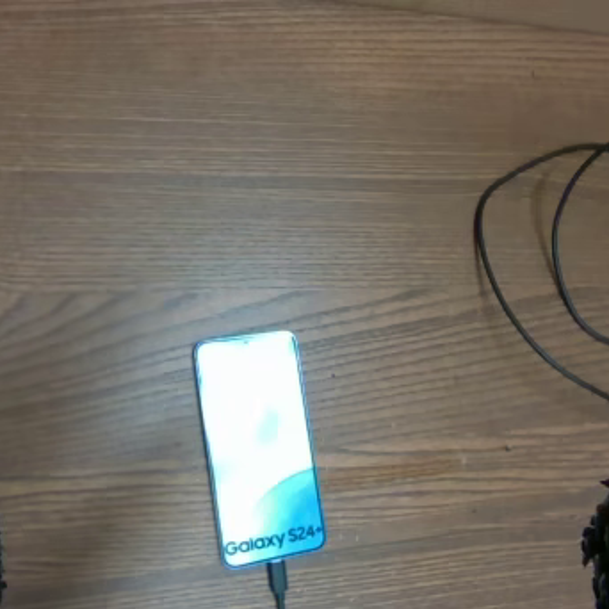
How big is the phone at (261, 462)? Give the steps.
Actual span: about 15.8 cm
Edge pixels: (243, 336), (275, 560)
Span in pixels = sqrt((275 - 243)^2 + (560 - 336)^2) = 226 px
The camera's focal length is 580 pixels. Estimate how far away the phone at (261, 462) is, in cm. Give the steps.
Depth = focal length * actual span / span in pixels = 580 * 15.8 / 226 = 40.5 cm
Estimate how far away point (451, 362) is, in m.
0.468
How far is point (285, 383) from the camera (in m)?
0.422
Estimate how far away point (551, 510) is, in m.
0.470
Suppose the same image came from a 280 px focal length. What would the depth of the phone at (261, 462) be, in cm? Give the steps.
Depth = focal length * actual span / span in pixels = 280 * 15.8 / 226 = 19.6 cm
